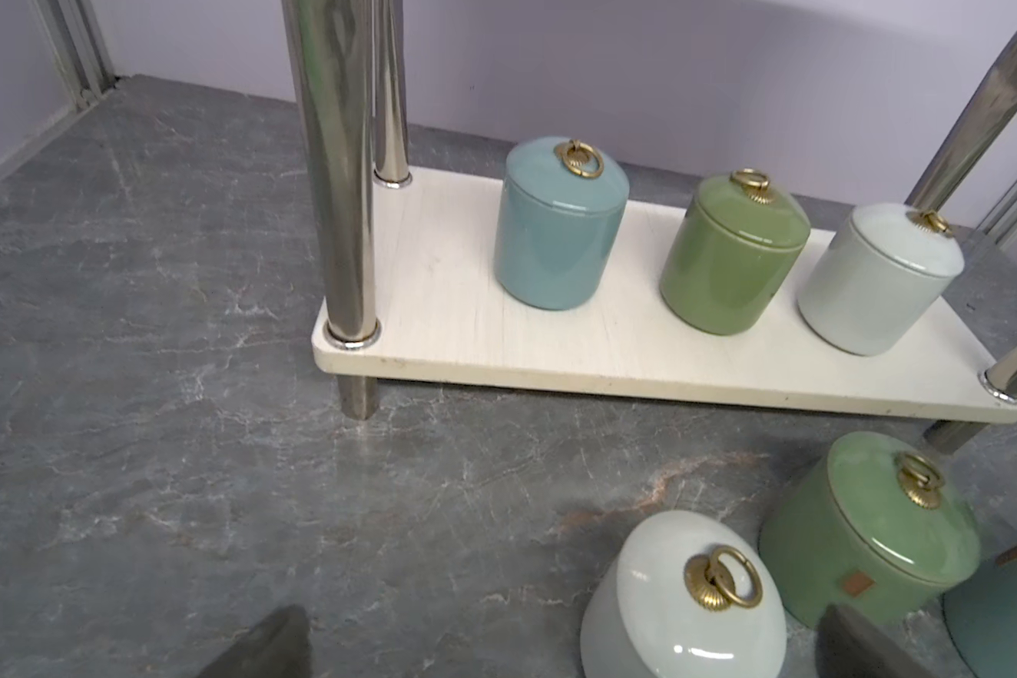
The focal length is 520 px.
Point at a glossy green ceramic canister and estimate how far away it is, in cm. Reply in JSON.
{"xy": [869, 538], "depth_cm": 25.0}
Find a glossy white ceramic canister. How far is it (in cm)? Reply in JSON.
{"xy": [684, 615], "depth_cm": 20.4}
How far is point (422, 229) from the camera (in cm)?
36.9
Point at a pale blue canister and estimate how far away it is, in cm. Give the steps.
Position in the image: (567, 189)
Opposite edges: (498, 215), (617, 232)
Span in pixels = √((617 - 498)² + (232 - 215)²) = 120 px
Physical span ≈ 7.1 cm
Distance from the camera = focal length · physical span / span in pixels = 520 · 7.1 / 120 = 30.8 cm
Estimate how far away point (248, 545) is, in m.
0.267
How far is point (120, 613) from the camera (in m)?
0.237
